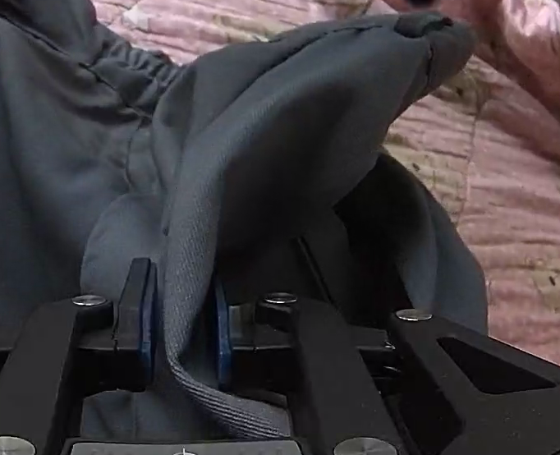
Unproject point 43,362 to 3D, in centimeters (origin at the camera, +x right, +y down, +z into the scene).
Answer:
(-3.1, 1.9, 7.8)

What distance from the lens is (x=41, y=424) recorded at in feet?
0.21

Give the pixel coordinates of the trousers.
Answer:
[425,34]

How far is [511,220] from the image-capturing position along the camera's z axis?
1.226ft

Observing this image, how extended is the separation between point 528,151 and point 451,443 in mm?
420

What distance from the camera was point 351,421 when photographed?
0.227 ft

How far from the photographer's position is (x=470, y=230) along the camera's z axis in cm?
34.3

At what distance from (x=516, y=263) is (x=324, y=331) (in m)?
0.29

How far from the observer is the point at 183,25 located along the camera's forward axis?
1.036ft

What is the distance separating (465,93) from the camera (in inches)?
16.96

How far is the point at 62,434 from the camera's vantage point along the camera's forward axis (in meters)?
0.07

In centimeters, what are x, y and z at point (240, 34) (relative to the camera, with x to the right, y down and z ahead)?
(-2.1, -10.9, 33.5)

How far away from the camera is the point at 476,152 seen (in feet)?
1.32
